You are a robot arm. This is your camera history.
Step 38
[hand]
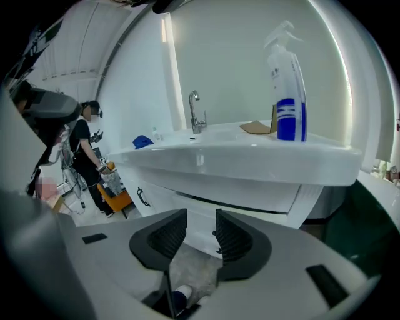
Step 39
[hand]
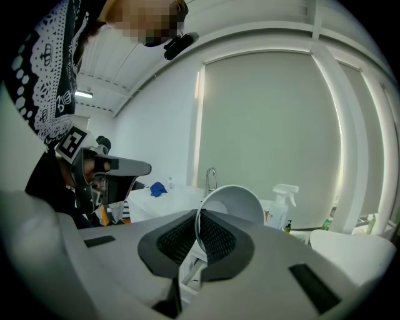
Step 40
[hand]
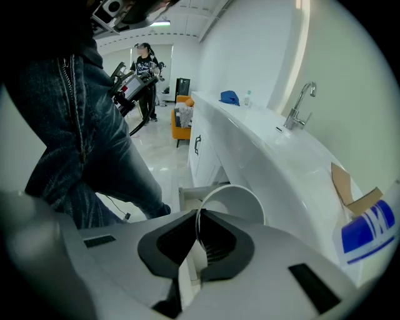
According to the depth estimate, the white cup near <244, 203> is 11.8 centimetres from the camera.
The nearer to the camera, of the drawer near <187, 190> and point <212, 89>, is the drawer near <187, 190>.
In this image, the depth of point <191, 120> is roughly 108.6 centimetres.
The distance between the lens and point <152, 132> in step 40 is 157.3 centimetres.
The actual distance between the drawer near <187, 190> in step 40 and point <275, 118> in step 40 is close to 62.8 centimetres.
